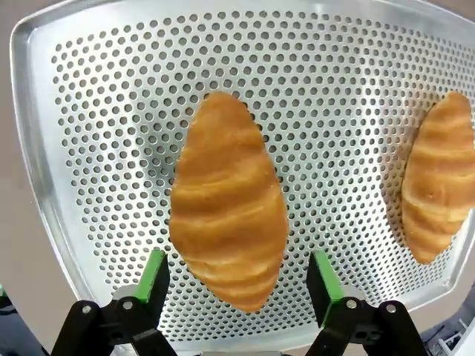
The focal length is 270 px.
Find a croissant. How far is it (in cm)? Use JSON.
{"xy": [228, 201], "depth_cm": 13.1}
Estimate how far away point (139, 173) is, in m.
0.163
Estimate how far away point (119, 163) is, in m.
0.159
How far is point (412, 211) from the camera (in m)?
0.172
